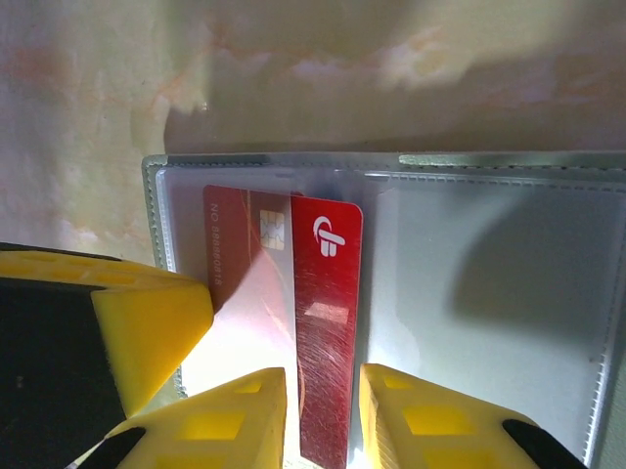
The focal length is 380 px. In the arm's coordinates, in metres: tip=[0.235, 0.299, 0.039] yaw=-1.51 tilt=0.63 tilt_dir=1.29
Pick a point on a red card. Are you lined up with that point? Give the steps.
Red card: pixel (328, 322)
Going straight down, the gripper lands at: (351, 358)
Error right in the picture ≈ -0.006 m
Error up in the picture ≈ 0.009 m
Picture right, in the arm's axes = (cos(yaw), sin(yaw)) = (cos(-1.51), sin(-1.51)) = (0.061, -0.998)
Picture up, in the arm's axes = (-sin(yaw), cos(yaw)) = (0.998, 0.061)
Move = error right × picture right + error up × picture up = -0.006 × (0.061, -0.998) + 0.009 × (0.998, 0.061) = (0.009, 0.007) m
Goal = tip + move = (0.235, 0.299) + (0.009, 0.007) = (0.244, 0.306) m
Length of the move = √(0.009² + 0.007²) = 0.011 m
Lined up (within 0.02 m)? 0.011 < 0.02, so yes
